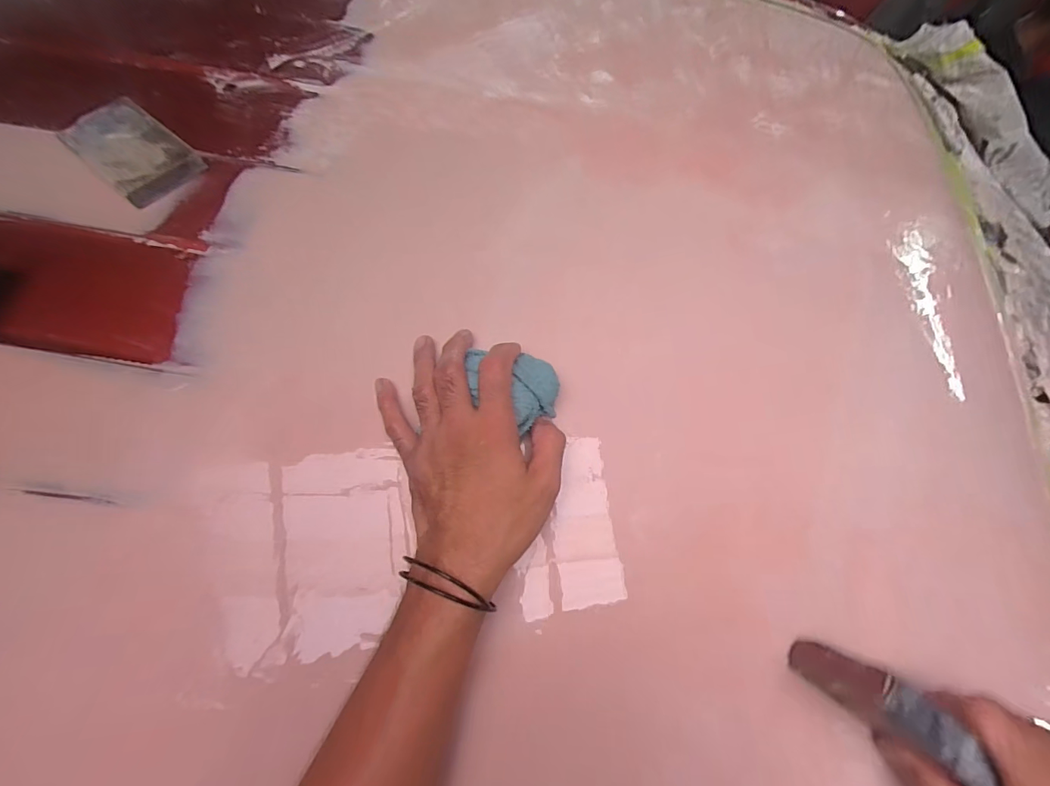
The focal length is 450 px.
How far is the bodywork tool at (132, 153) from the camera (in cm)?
41.3
